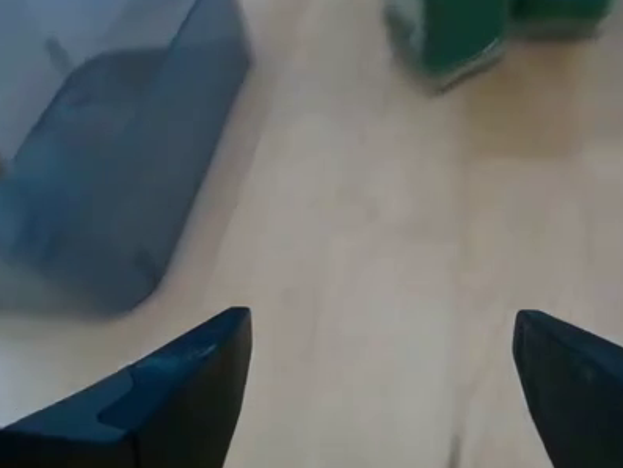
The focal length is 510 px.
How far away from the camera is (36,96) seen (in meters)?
0.30

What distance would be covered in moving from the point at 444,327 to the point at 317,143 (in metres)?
0.11

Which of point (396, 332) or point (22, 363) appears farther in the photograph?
point (22, 363)

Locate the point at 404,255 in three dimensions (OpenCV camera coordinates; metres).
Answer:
(0.035, 0.008, 0.191)

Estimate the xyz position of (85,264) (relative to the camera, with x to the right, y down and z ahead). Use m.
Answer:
(-0.078, 0.011, 0.177)

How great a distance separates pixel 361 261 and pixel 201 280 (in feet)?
0.21

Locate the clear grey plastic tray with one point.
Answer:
[99,193]

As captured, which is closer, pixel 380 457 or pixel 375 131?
pixel 380 457

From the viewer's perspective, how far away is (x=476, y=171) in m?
0.21

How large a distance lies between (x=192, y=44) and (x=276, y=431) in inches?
6.21

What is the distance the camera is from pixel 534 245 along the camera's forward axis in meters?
0.18

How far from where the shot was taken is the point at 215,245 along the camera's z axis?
214 mm

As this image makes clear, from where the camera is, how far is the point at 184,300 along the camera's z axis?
0.660ft

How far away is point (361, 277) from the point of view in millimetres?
189

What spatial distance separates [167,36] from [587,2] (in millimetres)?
222

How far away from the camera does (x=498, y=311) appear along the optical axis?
6.68 inches

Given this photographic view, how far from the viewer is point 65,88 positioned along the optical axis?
1.011 ft

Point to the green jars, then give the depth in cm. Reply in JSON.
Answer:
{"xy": [476, 14], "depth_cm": 21.9}
